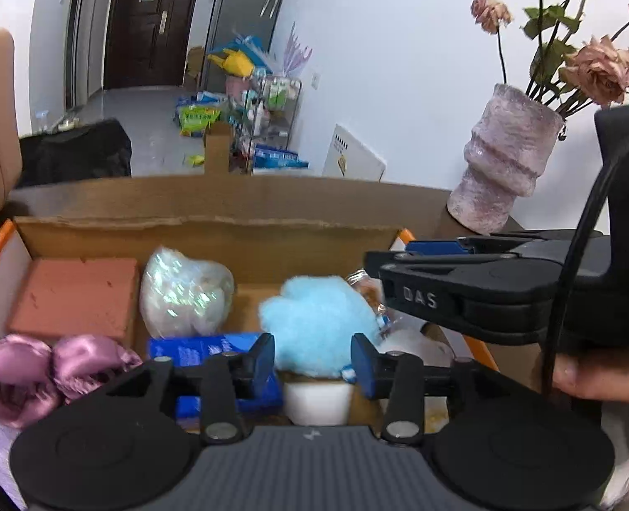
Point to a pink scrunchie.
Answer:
(44, 369)

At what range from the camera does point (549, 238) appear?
0.449ft

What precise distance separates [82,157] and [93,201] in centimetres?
66.0

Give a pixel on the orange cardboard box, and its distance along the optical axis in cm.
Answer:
(215,231), 21.0 cm

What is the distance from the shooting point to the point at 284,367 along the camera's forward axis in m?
0.193

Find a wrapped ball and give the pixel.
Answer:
[186, 293]

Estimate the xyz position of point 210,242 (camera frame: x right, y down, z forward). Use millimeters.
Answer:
(-74, -9, 212)

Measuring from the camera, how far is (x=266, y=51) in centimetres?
227.1

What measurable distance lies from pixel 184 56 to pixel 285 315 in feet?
14.799

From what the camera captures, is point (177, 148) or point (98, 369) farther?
point (177, 148)

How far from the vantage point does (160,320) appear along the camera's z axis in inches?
6.46

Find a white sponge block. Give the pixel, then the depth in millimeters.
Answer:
(316,400), 180 millimeters

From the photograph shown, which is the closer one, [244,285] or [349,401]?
[349,401]

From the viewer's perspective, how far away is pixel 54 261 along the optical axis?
0.578 feet

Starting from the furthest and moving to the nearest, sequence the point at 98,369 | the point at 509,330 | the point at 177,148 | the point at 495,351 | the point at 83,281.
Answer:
the point at 177,148
the point at 495,351
the point at 83,281
the point at 98,369
the point at 509,330

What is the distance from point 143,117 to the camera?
2.526 m

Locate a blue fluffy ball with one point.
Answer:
(318, 323)

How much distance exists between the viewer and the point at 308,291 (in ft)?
0.742

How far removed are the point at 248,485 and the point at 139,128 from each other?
3007mm

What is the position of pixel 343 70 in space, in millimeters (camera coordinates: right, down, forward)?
(135, -856, 1249)

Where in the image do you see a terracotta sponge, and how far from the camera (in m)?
(74,296), 0.166 m

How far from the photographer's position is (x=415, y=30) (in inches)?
31.76

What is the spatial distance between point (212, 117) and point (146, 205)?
7.428 feet
